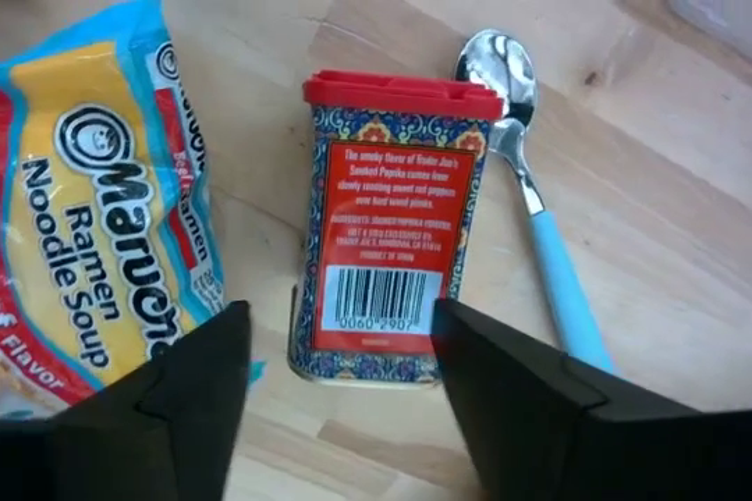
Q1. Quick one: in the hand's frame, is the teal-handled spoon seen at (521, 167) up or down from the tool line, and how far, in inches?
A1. Up: 1.0 inches

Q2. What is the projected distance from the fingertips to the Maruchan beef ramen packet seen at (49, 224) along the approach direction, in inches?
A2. 1.3 inches

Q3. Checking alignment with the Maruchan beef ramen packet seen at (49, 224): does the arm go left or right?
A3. Left

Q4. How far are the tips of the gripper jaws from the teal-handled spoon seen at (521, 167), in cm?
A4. 10.2 centimeters

